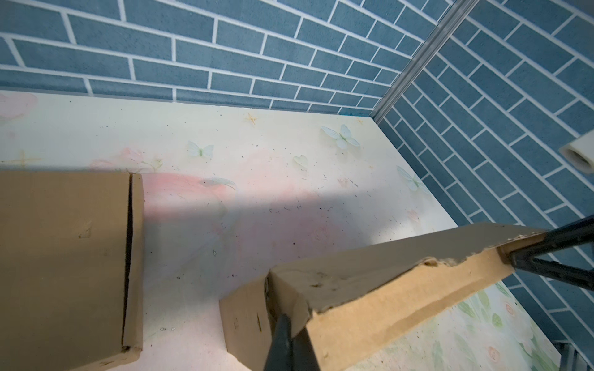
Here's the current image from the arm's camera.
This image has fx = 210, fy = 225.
Are the camera and the surface at (483, 82) less than 100 cm apart?
yes
How far does the surface at (363, 86) lie from the point of view of this shot? No need to be exact.
62 cm
depth from camera for the surface at (503, 168)
No need to be exact.
52 cm
